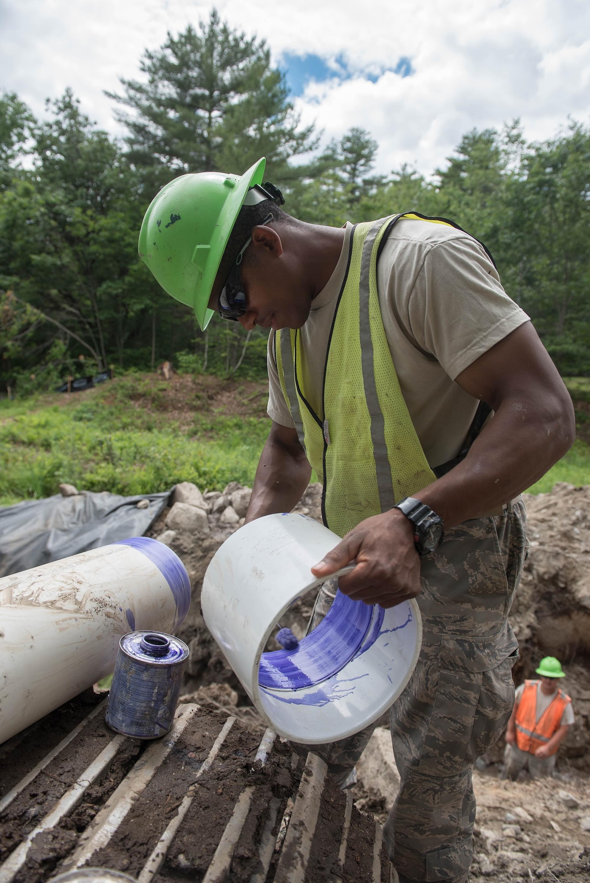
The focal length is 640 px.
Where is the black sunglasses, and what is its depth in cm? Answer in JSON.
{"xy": [235, 286], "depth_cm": 97.0}
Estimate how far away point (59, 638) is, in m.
0.936
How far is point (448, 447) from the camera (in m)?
0.927
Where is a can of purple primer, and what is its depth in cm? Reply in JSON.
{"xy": [146, 684], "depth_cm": 91.8}
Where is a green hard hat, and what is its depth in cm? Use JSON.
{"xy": [192, 233], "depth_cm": 96.3}
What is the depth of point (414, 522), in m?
0.753
